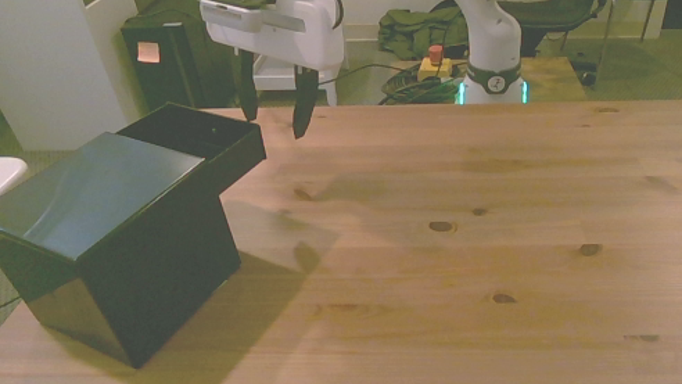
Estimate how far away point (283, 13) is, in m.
0.610
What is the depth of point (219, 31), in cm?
67.1
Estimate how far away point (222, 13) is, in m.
0.659
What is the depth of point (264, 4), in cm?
60.7
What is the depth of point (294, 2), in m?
0.593
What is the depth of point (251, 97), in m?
0.706
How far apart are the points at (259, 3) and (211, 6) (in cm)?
9.6
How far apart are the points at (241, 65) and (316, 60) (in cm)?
13.4
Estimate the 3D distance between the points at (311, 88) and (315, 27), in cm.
8.8
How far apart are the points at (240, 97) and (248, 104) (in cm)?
1.4
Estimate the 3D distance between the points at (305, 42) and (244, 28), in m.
0.096
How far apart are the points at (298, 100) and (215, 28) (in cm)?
14.5
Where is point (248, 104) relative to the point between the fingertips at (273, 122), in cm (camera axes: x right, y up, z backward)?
-3.5, 2.4, -0.9
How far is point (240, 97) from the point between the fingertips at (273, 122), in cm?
5.4
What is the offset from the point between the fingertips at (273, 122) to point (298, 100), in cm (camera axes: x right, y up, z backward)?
4.3, 2.4, 5.1
